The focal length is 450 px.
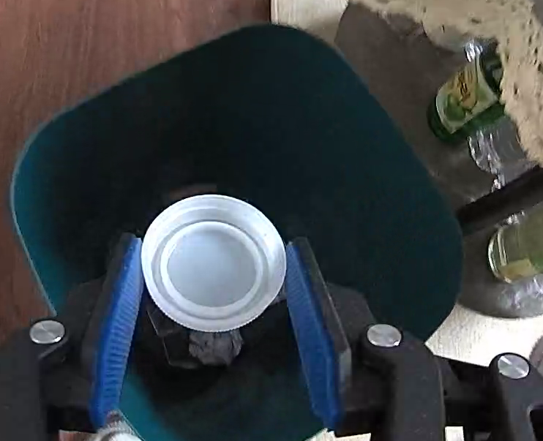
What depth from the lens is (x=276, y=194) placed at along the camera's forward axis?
45.6cm

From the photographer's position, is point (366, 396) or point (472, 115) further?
point (472, 115)

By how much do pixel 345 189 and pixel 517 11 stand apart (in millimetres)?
190

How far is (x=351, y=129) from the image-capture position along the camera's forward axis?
30.3cm

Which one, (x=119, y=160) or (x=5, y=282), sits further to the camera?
(x=5, y=282)

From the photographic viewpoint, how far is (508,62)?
196 millimetres

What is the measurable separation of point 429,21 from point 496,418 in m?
0.26

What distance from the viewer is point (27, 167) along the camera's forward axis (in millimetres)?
213

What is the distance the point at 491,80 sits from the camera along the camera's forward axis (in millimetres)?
359

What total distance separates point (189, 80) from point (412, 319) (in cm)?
21.4

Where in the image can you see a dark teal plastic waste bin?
[391, 161]

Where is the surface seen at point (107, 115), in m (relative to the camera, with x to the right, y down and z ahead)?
(-0.097, -0.061, 0.250)

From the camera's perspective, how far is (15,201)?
203mm

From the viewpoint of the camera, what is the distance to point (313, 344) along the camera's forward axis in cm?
9.4

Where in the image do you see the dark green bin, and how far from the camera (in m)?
(238, 126), 0.385 m

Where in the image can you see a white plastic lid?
(214,272)

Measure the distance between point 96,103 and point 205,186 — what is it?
269 millimetres

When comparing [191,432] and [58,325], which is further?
[191,432]

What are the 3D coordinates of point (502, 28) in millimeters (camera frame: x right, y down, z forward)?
(141, -104, 223)

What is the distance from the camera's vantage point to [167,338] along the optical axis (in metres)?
0.45
